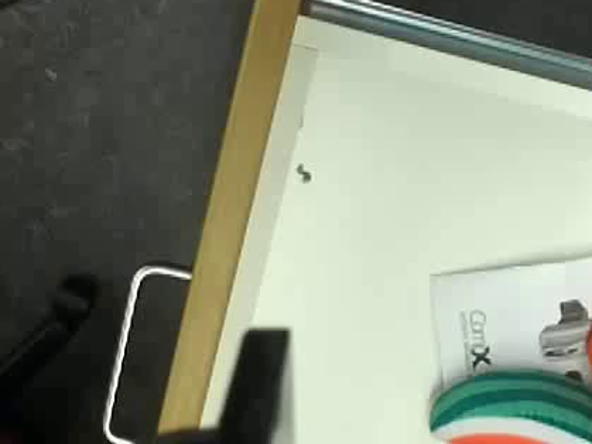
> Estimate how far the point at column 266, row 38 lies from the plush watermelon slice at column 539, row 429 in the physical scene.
26.4 cm
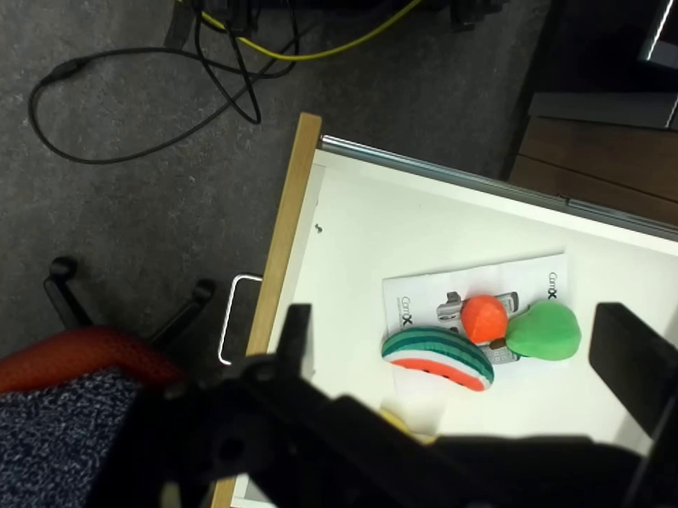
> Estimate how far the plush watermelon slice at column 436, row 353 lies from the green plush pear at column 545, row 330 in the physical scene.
12.1 cm
